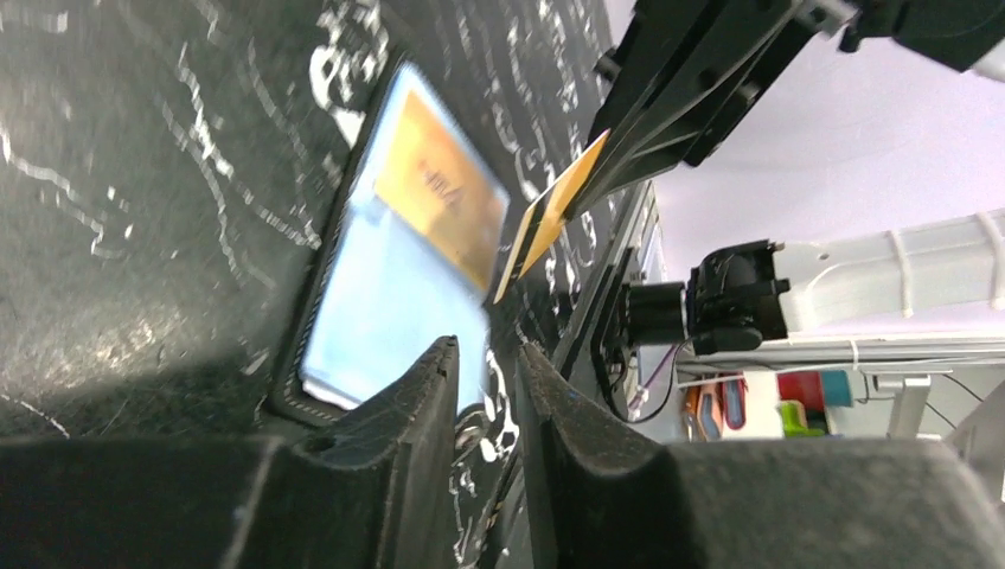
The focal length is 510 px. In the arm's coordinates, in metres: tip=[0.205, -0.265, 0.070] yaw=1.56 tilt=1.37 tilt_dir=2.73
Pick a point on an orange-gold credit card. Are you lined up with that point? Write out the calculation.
Orange-gold credit card: at (434, 186)
Where the gripper would land if lowered straight down: (355, 358)
Offset right in the picture ≈ 0.037 m
Offset up in the picture ≈ 0.077 m
Picture right, in the arm's axes = (cos(yaw), sin(yaw)) = (cos(1.56), sin(1.56)) = (0.011, 1.000)
Picture up, in the arm's axes = (-sin(yaw), cos(yaw)) = (-1.000, 0.011)
Move = offset right × picture right + offset up × picture up = 0.037 × (0.011, 1.000) + 0.077 × (-1.000, 0.011) = (-0.077, 0.038) m
Target = tip + move = (0.205, -0.265) + (-0.077, 0.038) = (0.128, -0.227) m
Distance to move = √((-0.077)² + 0.038²) = 0.086 m
Lined up (within 0.02 m)? 0.086 ≥ 0.02, so no
